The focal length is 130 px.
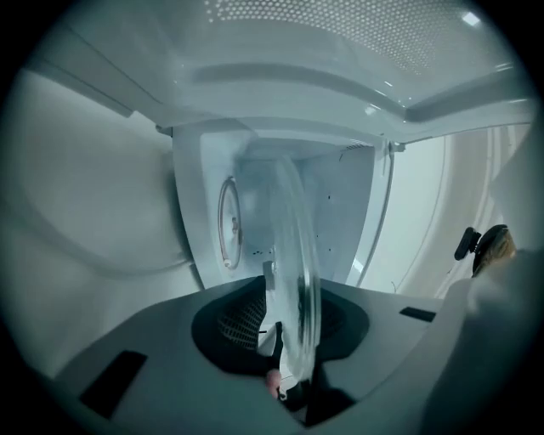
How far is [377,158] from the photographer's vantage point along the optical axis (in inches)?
4.21

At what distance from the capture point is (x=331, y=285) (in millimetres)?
72

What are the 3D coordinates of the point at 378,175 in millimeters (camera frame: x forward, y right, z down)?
(113, 114, -43)

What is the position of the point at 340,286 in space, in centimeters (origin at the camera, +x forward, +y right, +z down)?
(6.9, 4.2, 4.5)

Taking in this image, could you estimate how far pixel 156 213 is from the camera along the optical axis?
0.370 ft

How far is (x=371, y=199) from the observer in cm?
12.2

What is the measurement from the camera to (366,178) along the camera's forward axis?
121mm

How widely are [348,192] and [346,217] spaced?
0.03 meters

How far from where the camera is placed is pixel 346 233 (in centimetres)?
16.2

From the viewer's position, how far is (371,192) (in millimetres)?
119

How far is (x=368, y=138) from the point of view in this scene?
0.10 m

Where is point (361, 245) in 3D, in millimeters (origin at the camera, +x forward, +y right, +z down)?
(140, 110, 38)

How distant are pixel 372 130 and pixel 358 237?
0.12m

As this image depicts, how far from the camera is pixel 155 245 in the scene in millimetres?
111
